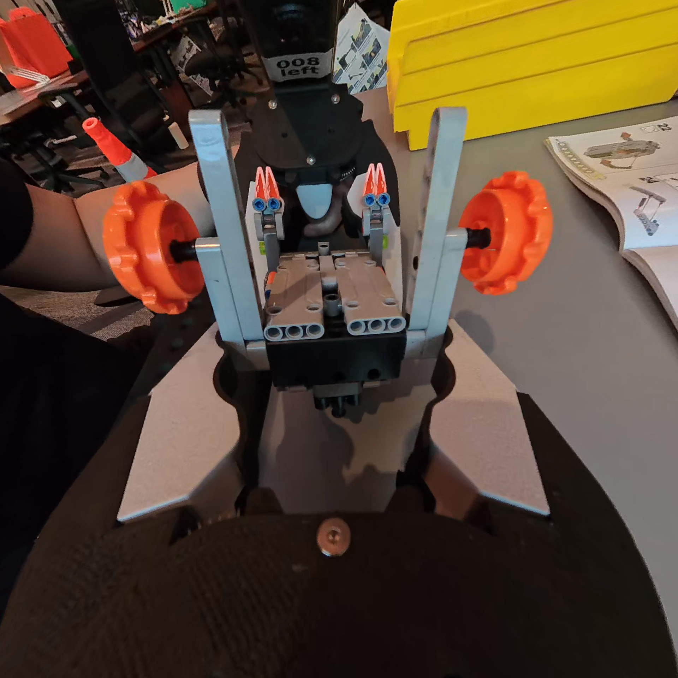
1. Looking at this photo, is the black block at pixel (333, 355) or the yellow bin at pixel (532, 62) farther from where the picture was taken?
the yellow bin
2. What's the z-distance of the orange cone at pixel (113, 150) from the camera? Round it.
85 cm
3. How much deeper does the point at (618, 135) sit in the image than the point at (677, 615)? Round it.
17 cm
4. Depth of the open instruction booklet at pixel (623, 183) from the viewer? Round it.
22 cm
